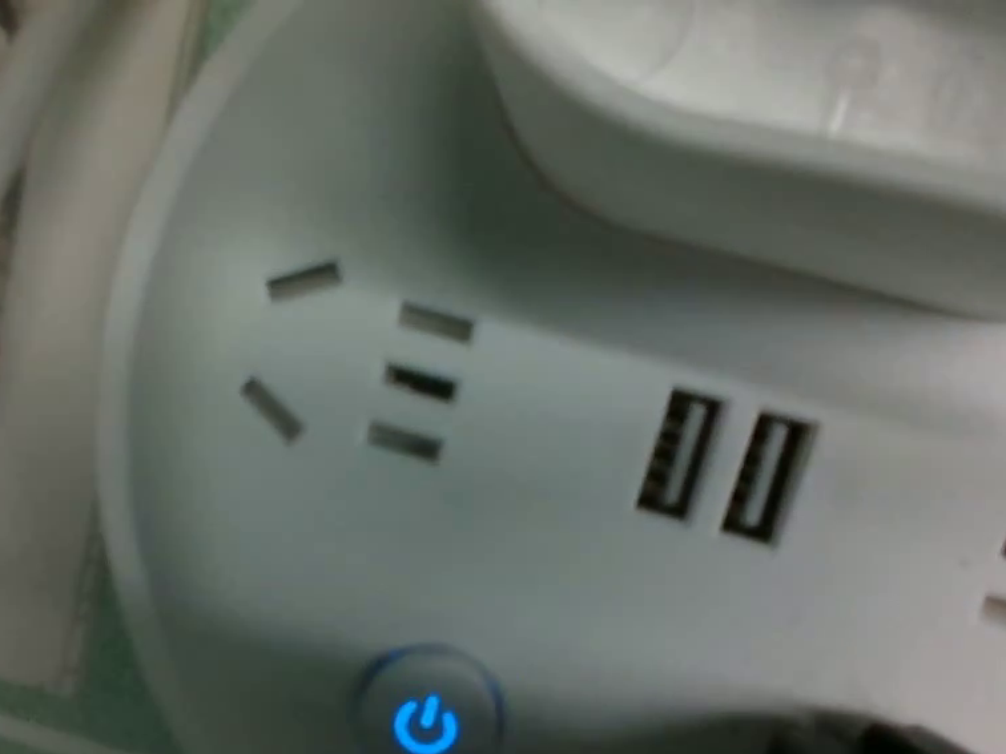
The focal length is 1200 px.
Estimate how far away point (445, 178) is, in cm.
11.9
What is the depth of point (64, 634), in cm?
15.8
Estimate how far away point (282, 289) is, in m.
0.122
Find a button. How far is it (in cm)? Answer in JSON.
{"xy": [426, 709], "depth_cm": 12.6}
